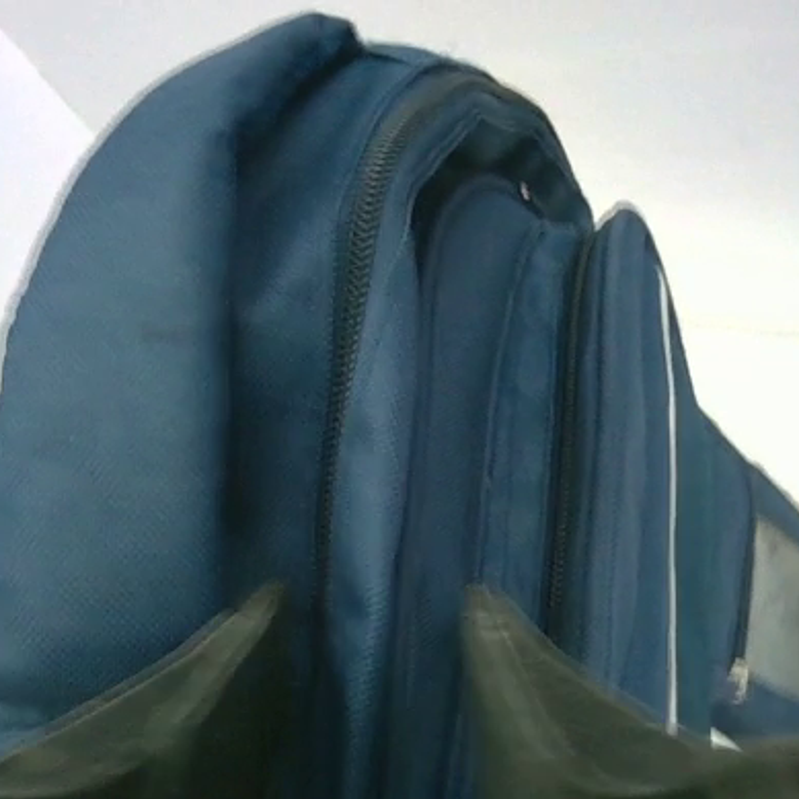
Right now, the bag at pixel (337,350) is 47 mm from the gripper tips.
